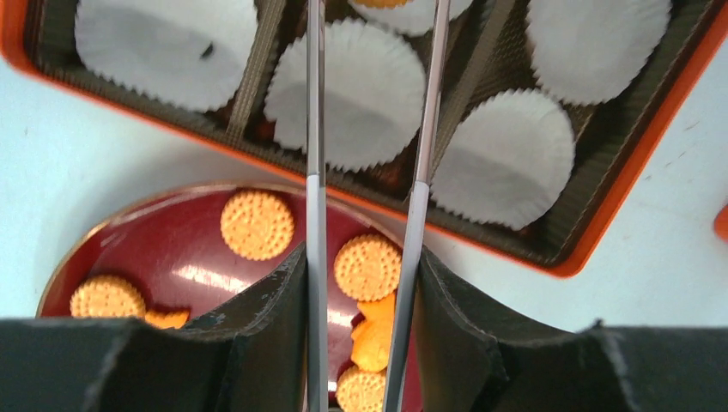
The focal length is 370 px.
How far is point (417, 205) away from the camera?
123mm

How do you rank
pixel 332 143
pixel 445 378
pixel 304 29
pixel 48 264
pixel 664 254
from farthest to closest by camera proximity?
1. pixel 664 254
2. pixel 48 264
3. pixel 332 143
4. pixel 304 29
5. pixel 445 378

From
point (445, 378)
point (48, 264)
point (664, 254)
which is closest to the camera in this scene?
point (445, 378)

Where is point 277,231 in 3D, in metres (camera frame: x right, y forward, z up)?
(-0.059, 0.245, -0.017)

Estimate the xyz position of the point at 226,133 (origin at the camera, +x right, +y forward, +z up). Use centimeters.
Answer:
(-7.4, 19.3, 3.8)

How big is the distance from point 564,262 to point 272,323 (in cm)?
20.3

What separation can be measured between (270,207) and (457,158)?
126 millimetres

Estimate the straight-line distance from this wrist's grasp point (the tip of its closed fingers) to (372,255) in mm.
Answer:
106

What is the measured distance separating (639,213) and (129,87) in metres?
0.349

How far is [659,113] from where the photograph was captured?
0.652ft

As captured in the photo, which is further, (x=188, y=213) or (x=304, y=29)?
(x=188, y=213)

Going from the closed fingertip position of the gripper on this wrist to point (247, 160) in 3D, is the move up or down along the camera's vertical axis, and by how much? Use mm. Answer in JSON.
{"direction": "up", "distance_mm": 40}

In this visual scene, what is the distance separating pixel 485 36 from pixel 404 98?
0.183ft

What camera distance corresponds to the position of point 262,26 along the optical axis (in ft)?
0.594

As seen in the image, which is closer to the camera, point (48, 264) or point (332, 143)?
point (332, 143)

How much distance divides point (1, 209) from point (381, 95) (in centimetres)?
26.4

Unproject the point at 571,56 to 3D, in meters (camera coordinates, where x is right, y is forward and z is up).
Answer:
(0.120, 0.215, 0.088)

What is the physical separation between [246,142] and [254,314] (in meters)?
0.137

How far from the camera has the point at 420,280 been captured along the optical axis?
4.32 inches

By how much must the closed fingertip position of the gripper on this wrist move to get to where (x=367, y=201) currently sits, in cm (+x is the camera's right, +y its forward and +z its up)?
(0.1, 4.9, 2.0)

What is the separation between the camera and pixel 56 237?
0.831 ft

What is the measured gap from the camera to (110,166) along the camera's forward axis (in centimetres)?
24.1

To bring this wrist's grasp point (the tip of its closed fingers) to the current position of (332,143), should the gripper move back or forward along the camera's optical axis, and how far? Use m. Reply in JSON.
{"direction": "forward", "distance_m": 0.085}

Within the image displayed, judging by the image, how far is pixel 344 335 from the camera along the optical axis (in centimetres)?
28.2

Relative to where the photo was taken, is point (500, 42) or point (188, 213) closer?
point (500, 42)

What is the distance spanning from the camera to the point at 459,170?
0.247 meters

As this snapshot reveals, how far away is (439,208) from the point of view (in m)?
0.235
